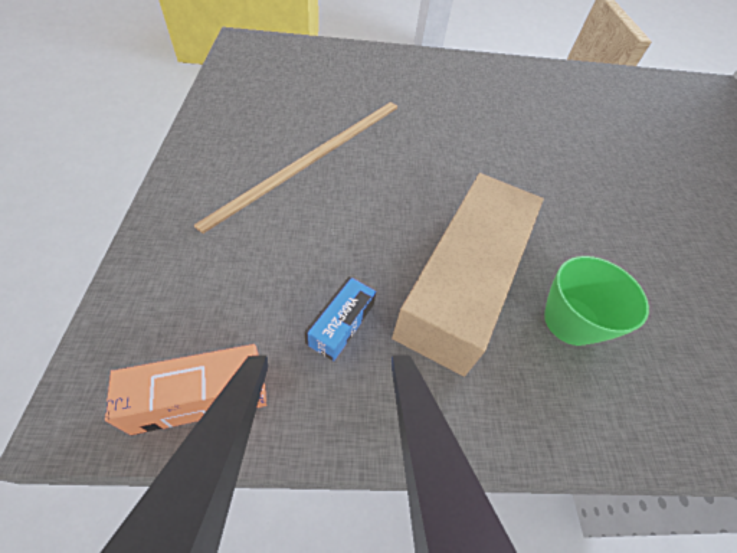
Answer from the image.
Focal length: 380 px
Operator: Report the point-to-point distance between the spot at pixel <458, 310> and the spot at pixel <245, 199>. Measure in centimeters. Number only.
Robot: 22.5
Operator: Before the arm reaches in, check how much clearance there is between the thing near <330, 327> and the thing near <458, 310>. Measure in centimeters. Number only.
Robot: 2.6
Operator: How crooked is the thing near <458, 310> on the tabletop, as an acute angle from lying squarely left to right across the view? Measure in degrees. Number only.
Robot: 62
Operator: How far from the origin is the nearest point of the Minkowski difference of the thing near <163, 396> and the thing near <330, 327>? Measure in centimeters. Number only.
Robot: 3.4
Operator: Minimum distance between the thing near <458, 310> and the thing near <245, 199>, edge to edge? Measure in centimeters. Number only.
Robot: 15.5
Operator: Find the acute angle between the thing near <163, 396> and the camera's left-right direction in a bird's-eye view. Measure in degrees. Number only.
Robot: 14
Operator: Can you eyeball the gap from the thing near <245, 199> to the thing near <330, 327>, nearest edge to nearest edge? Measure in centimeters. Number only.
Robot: 13.3
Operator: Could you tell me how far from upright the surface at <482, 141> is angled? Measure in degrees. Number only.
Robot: 90
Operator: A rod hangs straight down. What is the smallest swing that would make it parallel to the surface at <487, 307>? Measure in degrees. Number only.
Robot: 90
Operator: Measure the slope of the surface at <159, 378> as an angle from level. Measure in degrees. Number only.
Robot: 0
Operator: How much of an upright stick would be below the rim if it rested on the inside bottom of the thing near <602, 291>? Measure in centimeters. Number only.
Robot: 4.1
